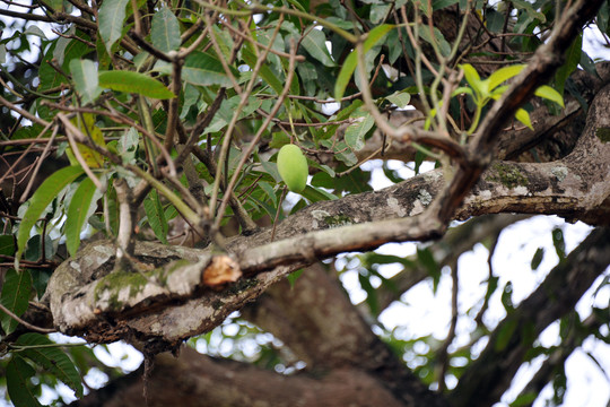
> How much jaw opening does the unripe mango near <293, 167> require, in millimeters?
57 mm.
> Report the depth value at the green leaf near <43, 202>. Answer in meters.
1.753 m.
